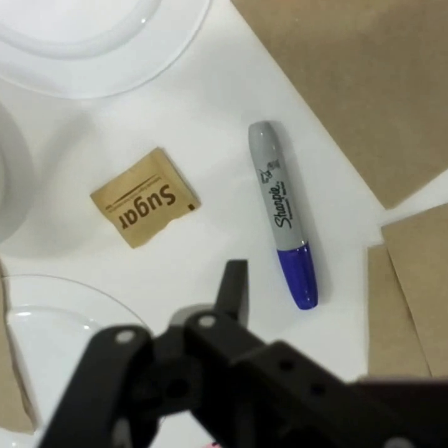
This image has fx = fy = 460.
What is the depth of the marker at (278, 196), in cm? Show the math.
True size ≈ 13.8 cm
Edge pixels: (259, 122), (309, 309)
Apparent size = √((309 - 259)² + (309 - 122)²) = 194 px
Depth = focal length · true size / apparent size = 460 · 13.8 / 194 = 32.7 cm
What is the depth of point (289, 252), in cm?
31.5
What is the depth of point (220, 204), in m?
0.32
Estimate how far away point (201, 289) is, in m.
0.34
